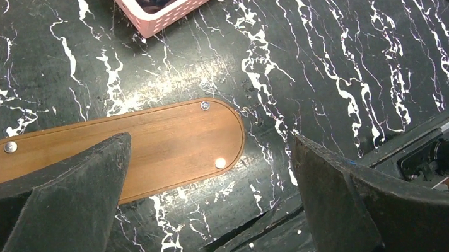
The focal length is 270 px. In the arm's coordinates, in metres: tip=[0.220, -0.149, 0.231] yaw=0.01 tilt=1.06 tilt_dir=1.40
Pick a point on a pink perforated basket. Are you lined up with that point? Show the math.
Pink perforated basket: at (149, 23)
Where the gripper would land if lowered straight down: (163, 146)
Error right in the picture ≈ -0.027 m
Error up in the picture ≈ 0.130 m
Picture right, in the arm's axes = (cos(yaw), sin(yaw)) = (cos(0.01), sin(0.01)) = (1.000, 0.010)
Picture up, in the arm's axes = (-sin(yaw), cos(yaw)) = (-0.010, 1.000)
Move = error right × picture right + error up × picture up = -0.027 × (1.000, 0.010) + 0.130 × (-0.010, 1.000) = (-0.028, 0.130) m
New position = tip + move = (0.220, -0.149) + (-0.028, 0.130) = (0.192, -0.019) m
Distance to move = √((-0.028)² + 0.130²) = 0.133 m
Lined up (within 0.02 m)? 0.133 ≥ 0.02, so no
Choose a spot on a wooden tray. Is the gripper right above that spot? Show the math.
Wooden tray: at (184, 135)
Where the gripper would land if lowered straight down: (163, 146)
Error right in the picture ≈ 0.024 m
Error up in the picture ≈ 0.013 m
Picture right, in the arm's axes = (cos(yaw), sin(yaw)) = (cos(0.01), sin(0.01)) = (1.000, 0.010)
Picture up, in the arm's axes = (-sin(yaw), cos(yaw)) = (-0.010, 1.000)
Move = error right × picture right + error up × picture up = 0.024 × (1.000, 0.010) + 0.013 × (-0.010, 1.000) = (0.024, 0.013) m
New position = tip + move = (0.220, -0.149) + (0.024, 0.013) = (0.244, -0.136) m
Distance to move = √(0.024² + 0.013²) = 0.027 m
Lined up (within 0.02 m)? 0.027 ≥ 0.02, so no
